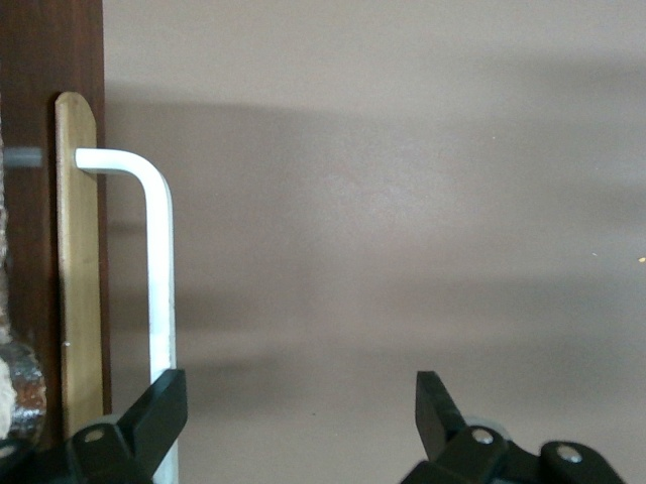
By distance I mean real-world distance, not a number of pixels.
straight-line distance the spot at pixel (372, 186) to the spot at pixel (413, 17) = 139mm.
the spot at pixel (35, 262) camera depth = 130mm.
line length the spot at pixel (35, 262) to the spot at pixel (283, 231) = 180mm.
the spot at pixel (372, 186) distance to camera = 306mm.
